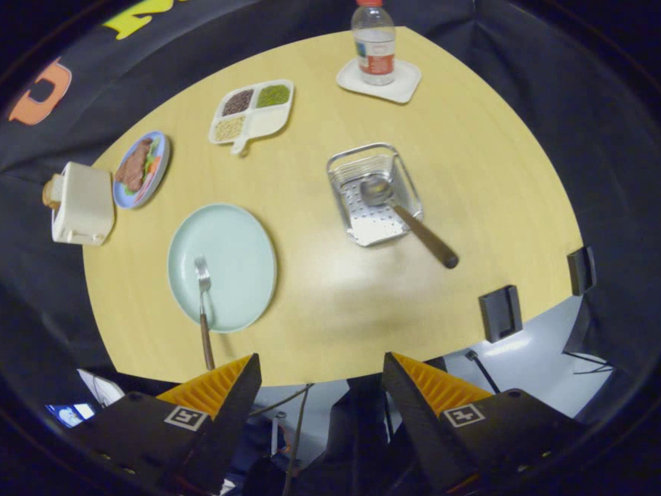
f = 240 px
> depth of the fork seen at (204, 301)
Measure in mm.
About 335 mm.
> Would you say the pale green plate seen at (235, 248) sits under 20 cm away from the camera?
nope
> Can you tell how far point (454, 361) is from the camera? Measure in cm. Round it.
Somewhere near 88 cm.
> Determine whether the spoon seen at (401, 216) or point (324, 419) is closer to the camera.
The spoon seen at (401, 216) is in front.
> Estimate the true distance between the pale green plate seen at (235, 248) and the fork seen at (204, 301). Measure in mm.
That's roughly 113 mm.
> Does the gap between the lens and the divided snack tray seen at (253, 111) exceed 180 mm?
yep
